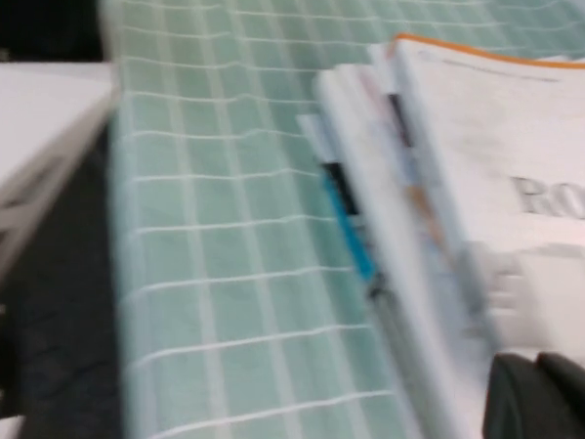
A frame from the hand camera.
Estimate the distance between the camera and the spot at (183, 37).
A) 2.586 m B) 0.252 m C) 0.547 m D) 1.190 m
Answer:
C
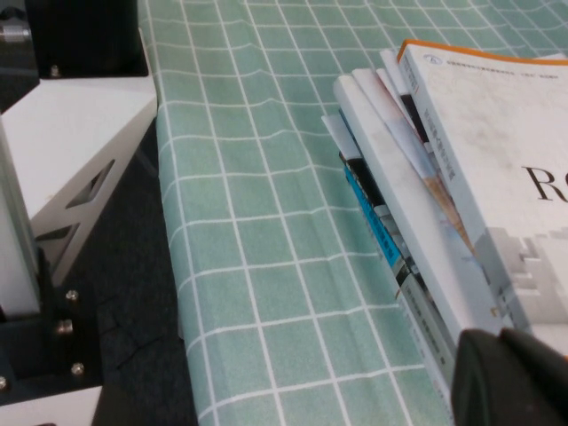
Estimate the distance between the camera and the spot at (376, 305).
A) 0.831 m B) 0.384 m C) 0.082 m D) 0.177 m
Answer:
B
